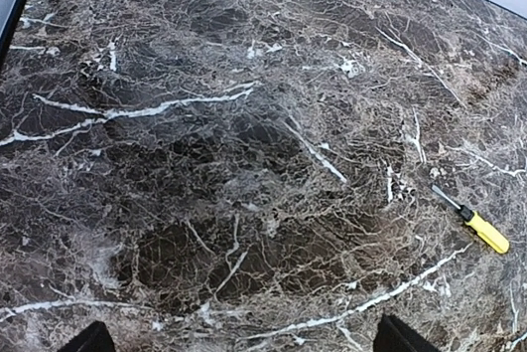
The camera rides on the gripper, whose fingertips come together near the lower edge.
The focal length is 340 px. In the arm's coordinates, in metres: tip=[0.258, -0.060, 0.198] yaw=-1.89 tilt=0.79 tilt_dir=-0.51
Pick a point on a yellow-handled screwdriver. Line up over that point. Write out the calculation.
Yellow-handled screwdriver: pixel (489, 234)
Going straight down, the gripper lands at: (201, 303)
Offset right in the picture ≈ 0.332 m
Offset up in the picture ≈ 0.046 m
Picture right, in the arm's axes = (cos(yaw), sin(yaw)) = (cos(-1.89), sin(-1.89)) = (-0.314, -0.949)
Picture up, in the arm's axes = (-sin(yaw), cos(yaw)) = (0.949, -0.314)
Move = offset right * picture right + offset up * picture up = 0.332 * (-0.314, -0.949) + 0.046 * (0.949, -0.314) = (-0.061, -0.330) m
Target = tip + move = (0.258, -0.060) + (-0.061, -0.330) = (0.197, -0.390) m
Distance to move = sqrt((-0.061)^2 + (-0.330)^2) = 0.336 m
Lined up before the move (within 0.02 m)? 0.336 >= 0.02, so no
